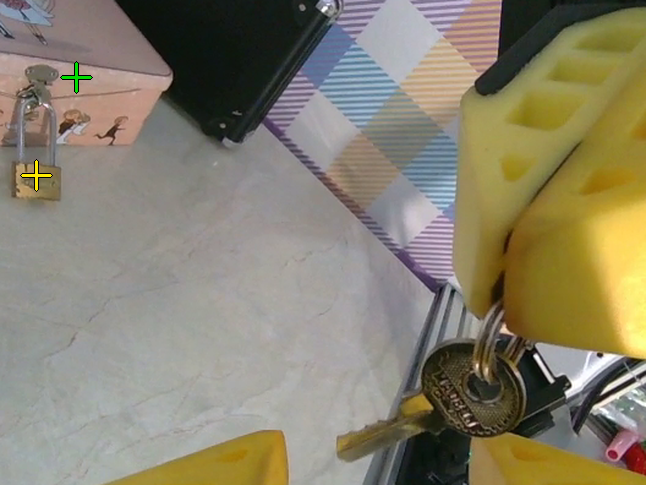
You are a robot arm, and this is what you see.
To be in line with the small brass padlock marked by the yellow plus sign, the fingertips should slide 24.9 centimetres left.
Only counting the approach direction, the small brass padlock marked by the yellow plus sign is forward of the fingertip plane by 27.8 centimetres.
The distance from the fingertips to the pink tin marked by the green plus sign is 39.7 centimetres.
